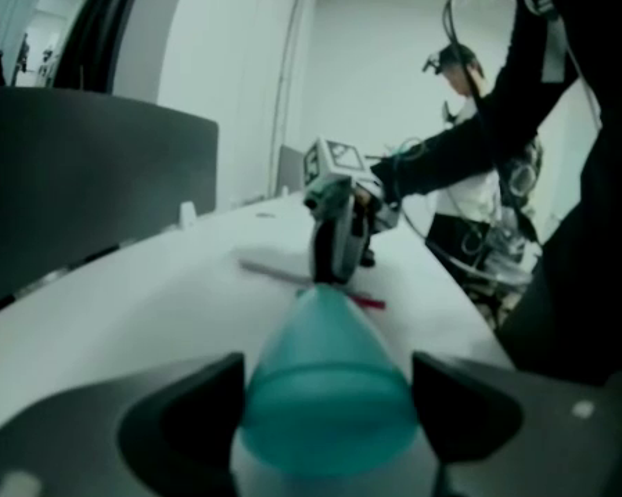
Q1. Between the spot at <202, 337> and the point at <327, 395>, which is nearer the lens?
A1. the point at <327, 395>

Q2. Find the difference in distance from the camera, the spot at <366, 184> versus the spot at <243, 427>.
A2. approximately 186 millimetres

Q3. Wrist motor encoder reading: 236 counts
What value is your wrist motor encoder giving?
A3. 236 counts

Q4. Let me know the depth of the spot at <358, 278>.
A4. approximately 314 millimetres

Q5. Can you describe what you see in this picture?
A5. A teal object sits between the dark gripper jaws in front of a white table, where a dark-sleeved arm reaches in with a device bearing square markers, while a person in a cap and white top stands in the background.

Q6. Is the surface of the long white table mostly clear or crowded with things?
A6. The white table is mostly clear.

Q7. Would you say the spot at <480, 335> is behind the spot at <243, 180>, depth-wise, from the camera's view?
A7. no

